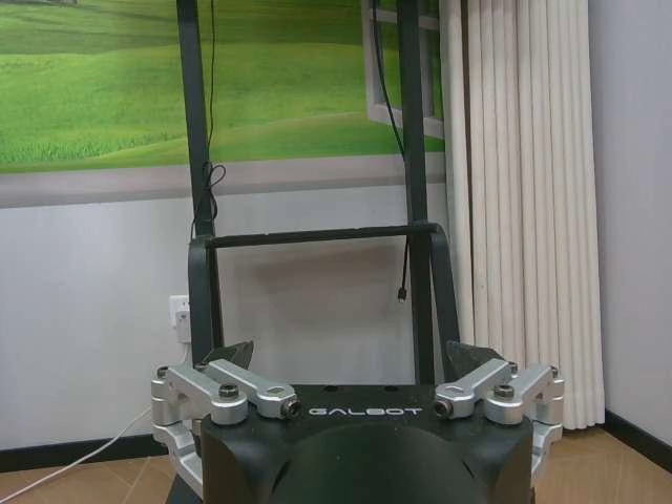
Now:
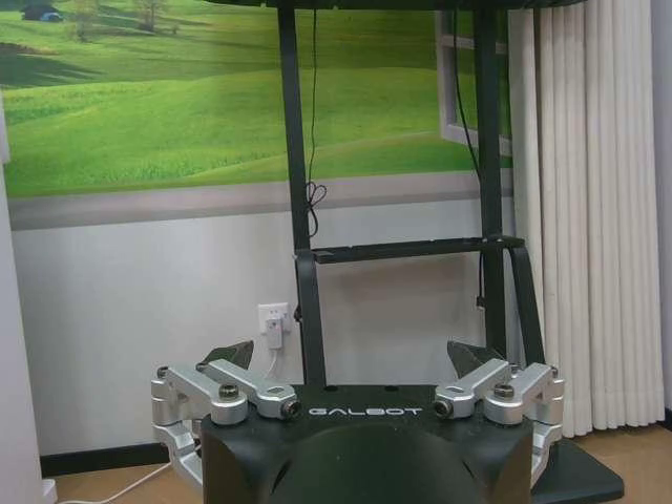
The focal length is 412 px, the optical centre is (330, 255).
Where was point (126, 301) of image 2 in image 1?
[25, 291]
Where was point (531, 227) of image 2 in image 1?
[459, 212]
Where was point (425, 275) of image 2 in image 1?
[352, 266]
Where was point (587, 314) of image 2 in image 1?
[520, 308]
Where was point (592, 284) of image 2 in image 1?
[526, 275]
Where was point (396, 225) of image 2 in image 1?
[319, 212]
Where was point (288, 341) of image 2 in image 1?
hidden
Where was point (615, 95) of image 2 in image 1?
[549, 71]
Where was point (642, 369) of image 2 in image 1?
[580, 368]
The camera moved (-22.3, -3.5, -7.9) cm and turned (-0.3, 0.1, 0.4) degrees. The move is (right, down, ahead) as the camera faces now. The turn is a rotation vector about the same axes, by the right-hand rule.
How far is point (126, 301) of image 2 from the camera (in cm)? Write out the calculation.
Match in image 1: (25, 291)
Lens distortion: small
Corrected for the turn = (25, 291) rotated by (0.3, -0.1, -0.4) degrees = (24, 291)
Shift in x = 24 - 126 = -102 px
Pixels from centre = 24 - 330 = -306 px
Depth = (focal length * move right - pixels from centre * move ahead) / shift = (412 * (-22.3) - (-306) * (-7.9)) / (-102) = (-9187.6 - 2417.4) / (-102) = -11605 / (-102) = 113.8 cm
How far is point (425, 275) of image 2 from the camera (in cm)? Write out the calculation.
Match in image 1: (352, 266)
Lens distortion: small
Corrected for the turn = (352, 266) rotated by (0.3, -0.1, -0.4) degrees = (351, 264)
Shift in x = 351 - 425 = -74 px
Pixels from centre = 351 - 330 = 21 px
Depth = (focal length * move right - pixels from centre * move ahead) / shift = (412 * (-22.3) - 21 * (-7.9)) / (-74) = (-9187.6 - (-165.9)) / (-74) = -9021.7 / (-74) = 121.9 cm
